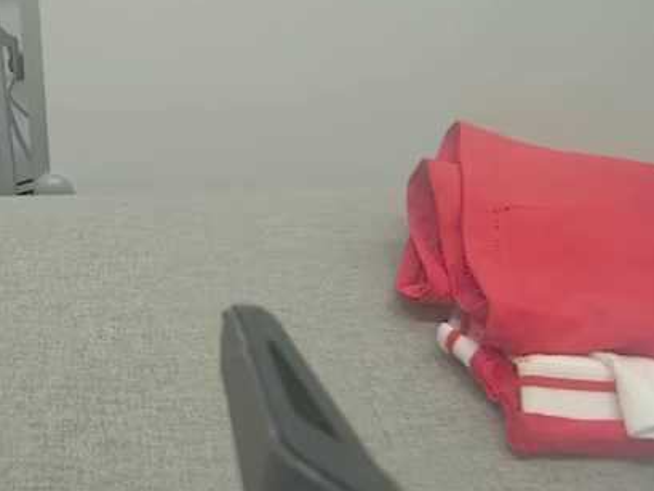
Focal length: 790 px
the spot at (530,215) depth value: 13.7 inches.
nearer to lens (the spot at (339,487) / the spot at (288,269)): The spot at (339,487).
distance camera to the spot at (202,453): 9.7 inches.
the spot at (288,269) ↔ the spot at (376,421) distance: 4.0 inches.
